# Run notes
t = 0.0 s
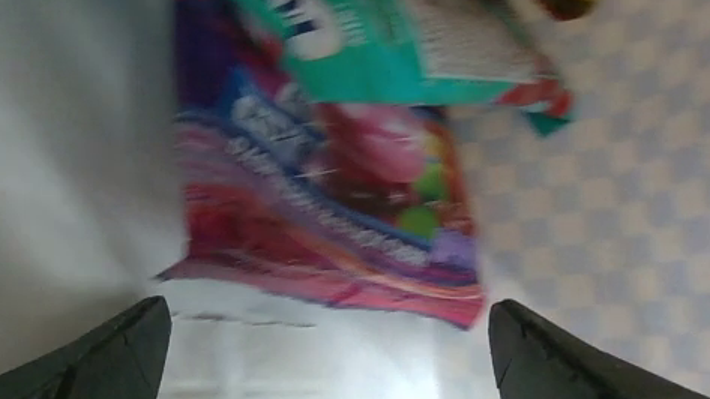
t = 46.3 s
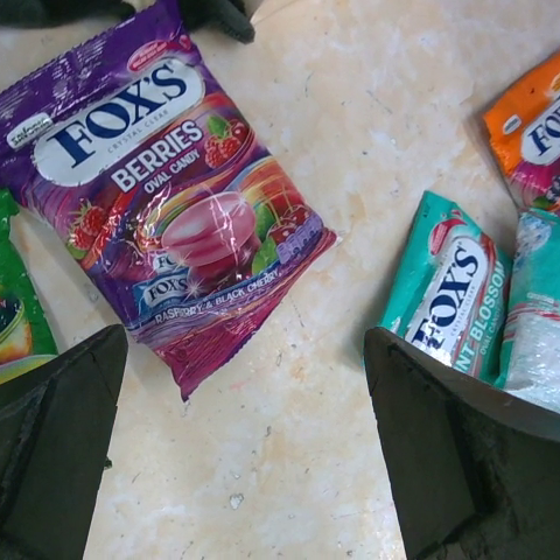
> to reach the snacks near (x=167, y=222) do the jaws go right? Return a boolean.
false
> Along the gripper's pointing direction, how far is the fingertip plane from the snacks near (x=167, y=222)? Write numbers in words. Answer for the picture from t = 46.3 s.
four inches
